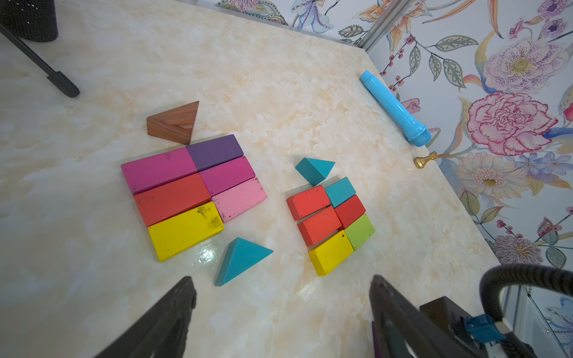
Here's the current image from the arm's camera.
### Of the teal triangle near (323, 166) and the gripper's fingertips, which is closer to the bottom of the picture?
the gripper's fingertips

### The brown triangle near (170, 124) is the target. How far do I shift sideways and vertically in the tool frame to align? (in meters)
0.117 meters to the left and 0.037 meters up

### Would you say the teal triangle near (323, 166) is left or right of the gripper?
right

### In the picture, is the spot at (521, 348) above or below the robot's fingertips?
below

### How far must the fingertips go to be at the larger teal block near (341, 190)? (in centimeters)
23.6 centimeters

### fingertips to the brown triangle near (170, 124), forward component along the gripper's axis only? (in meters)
0.144 meters

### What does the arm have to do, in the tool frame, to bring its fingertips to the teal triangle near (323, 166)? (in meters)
0.058 meters to the right, 0.034 meters down and 0.205 meters forward

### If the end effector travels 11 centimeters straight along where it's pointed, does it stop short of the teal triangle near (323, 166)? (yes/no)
yes

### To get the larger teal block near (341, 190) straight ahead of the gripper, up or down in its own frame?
down

